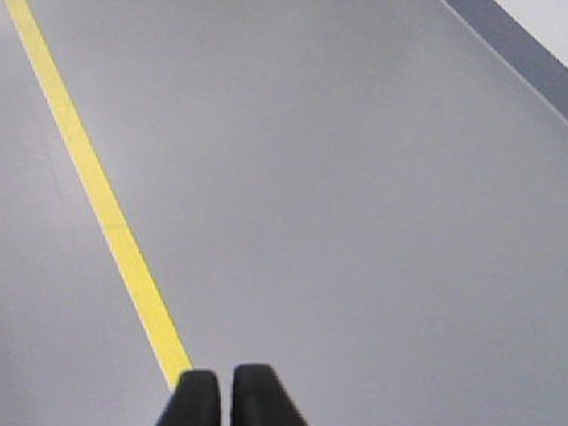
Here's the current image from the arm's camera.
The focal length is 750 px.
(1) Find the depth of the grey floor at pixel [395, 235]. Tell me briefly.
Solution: The depth of the grey floor at pixel [395, 235] is 1.71 meters.
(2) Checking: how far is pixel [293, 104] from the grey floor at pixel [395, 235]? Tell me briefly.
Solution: The distance from pixel [293, 104] to the grey floor at pixel [395, 235] is 0.46 meters.
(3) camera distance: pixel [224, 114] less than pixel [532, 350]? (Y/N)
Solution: N.
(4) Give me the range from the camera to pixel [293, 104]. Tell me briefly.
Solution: In this image, the depth of pixel [293, 104] is roughly 1.94 meters.
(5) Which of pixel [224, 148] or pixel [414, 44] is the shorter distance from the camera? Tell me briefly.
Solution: Of pixel [224, 148] and pixel [414, 44], the one in front from the camera's view is pixel [224, 148].
